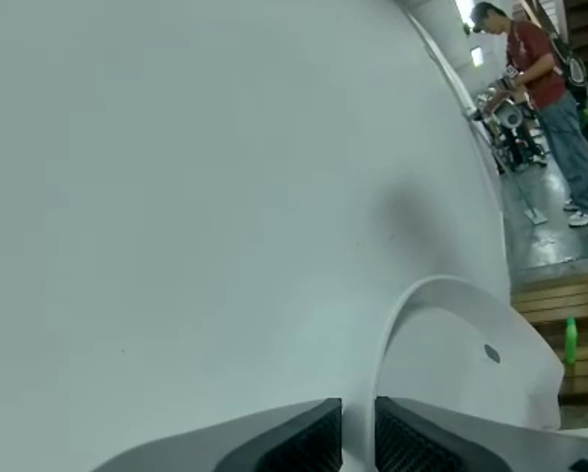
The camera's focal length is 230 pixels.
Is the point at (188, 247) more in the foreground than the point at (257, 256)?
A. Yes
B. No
A
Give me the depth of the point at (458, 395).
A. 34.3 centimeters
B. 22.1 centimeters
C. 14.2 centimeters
C
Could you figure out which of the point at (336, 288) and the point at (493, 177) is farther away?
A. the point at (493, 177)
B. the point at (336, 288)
A
